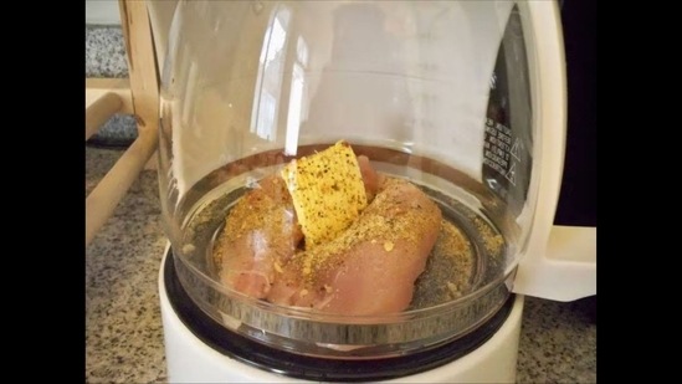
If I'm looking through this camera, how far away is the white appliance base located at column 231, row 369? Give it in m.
Close to 0.433 m.

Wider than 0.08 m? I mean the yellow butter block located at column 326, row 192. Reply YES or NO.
NO.

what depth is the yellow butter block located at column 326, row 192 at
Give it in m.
Somewhere near 0.478 m.

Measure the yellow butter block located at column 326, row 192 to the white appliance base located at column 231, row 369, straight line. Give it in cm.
approx 8.9 cm

